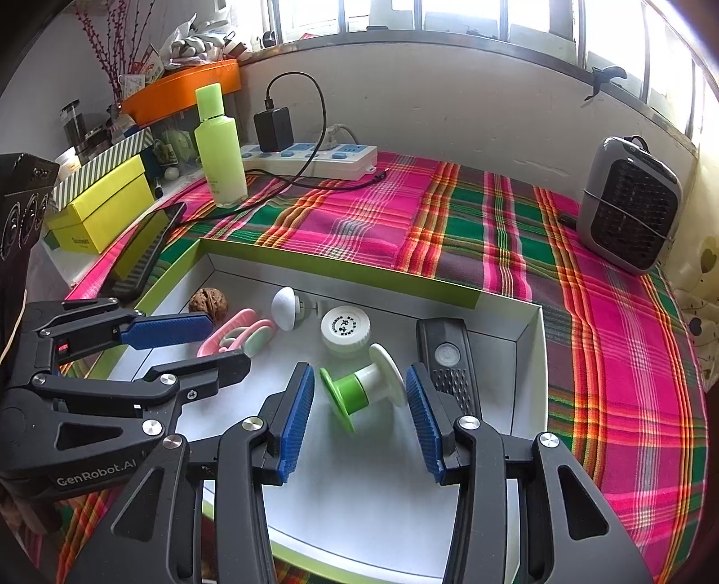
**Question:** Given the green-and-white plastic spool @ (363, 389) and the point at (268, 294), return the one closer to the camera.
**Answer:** the green-and-white plastic spool @ (363, 389)

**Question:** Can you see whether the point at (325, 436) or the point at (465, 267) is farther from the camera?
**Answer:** the point at (465, 267)

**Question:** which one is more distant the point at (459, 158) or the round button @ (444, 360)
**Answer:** the point at (459, 158)

